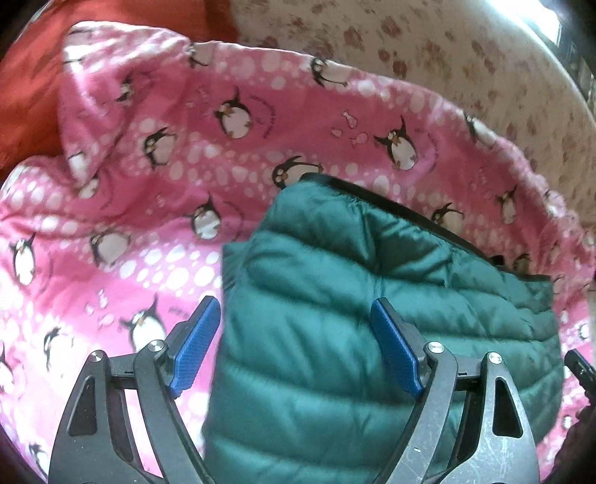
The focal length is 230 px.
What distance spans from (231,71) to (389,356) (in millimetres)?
266

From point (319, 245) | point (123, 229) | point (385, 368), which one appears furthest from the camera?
point (123, 229)

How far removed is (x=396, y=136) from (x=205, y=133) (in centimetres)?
21.1

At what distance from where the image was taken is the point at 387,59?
19.2 centimetres

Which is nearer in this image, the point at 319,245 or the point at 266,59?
the point at 319,245

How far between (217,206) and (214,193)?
0.015 metres

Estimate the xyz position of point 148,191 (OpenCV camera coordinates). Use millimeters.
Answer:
(-167, -60, 217)

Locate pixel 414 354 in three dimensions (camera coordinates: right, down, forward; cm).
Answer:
(4.3, 3.9, 6.8)

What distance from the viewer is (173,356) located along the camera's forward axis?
64 millimetres

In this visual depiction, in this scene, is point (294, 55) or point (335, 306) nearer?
point (335, 306)

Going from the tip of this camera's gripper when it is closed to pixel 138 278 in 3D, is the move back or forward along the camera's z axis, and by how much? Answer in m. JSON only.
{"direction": "forward", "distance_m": 0.053}

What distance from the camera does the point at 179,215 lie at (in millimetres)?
233

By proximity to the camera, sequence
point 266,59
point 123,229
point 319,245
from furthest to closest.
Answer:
point 123,229, point 266,59, point 319,245

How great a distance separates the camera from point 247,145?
227 mm

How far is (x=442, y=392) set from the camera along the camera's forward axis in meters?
0.047

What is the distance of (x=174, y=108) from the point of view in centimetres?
20.0

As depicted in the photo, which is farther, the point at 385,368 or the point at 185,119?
the point at 185,119

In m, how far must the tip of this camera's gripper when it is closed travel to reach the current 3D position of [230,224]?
0.144

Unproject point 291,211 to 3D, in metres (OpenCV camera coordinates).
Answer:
(-0.003, -0.019, 0.131)

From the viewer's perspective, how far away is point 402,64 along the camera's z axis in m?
0.191

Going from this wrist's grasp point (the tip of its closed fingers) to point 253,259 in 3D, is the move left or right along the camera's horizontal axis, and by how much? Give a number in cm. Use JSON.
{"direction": "left", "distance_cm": 2.3}

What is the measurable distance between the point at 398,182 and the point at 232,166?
0.592 feet

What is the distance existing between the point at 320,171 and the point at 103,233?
0.251 meters

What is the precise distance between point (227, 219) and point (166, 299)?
11.0 centimetres

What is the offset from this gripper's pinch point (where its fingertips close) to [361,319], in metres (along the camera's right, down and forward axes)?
(0.034, 0.003, -0.023)

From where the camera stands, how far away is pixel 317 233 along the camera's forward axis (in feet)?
0.412

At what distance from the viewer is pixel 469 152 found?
19.3cm
